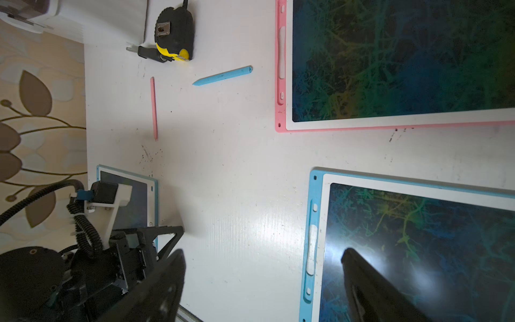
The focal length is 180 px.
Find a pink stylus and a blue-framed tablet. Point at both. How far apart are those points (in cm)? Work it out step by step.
Pink stylus: at (153, 88), depth: about 36.2 cm
Blue-framed tablet: at (433, 233), depth: about 16.4 cm
Offset in the image plane: about 42.1 cm
Depth offset = 36.2 - 16.4 = 19.8 cm
Distance = sqrt(offset in the image plane^2 + depth offset^2) = sqrt(42.1^2 + 19.8^2) = 46.5 cm
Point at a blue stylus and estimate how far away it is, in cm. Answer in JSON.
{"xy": [244, 70], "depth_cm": 25.8}
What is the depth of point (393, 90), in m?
0.174
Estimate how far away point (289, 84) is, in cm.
22.5
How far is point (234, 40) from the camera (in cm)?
26.4
